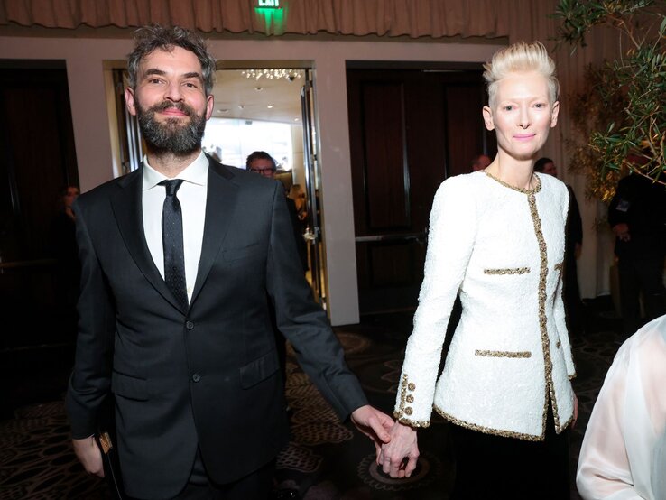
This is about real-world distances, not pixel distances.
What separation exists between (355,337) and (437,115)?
9.35 ft

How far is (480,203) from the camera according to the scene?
1.39 metres

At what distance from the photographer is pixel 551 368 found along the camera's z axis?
1.40m

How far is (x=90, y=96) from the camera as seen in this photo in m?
5.02

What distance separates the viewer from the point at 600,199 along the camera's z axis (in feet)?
20.7

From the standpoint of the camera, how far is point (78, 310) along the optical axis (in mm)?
1390

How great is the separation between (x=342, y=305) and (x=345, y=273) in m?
0.36

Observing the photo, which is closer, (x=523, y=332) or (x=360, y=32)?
(x=523, y=332)

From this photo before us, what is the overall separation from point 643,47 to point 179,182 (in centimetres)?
201

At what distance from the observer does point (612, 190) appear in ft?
19.2

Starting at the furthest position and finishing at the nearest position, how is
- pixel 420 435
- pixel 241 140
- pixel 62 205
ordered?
pixel 241 140 → pixel 62 205 → pixel 420 435

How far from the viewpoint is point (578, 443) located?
285 cm

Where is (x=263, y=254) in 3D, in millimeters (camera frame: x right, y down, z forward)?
(-186, 11, 1403)

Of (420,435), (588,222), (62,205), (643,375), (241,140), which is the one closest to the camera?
(643,375)

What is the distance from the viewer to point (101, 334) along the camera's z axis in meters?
1.40

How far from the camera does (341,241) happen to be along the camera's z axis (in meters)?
5.72

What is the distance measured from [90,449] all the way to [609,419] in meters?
1.27

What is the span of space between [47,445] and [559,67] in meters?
6.16

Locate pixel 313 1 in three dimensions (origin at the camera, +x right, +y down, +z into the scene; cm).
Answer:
(-19, -248, 520)

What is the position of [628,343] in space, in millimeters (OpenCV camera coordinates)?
(464, 147, 817)

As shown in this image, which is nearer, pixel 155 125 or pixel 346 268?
pixel 155 125

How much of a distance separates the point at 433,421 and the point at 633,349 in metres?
2.71

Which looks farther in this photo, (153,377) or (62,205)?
(62,205)
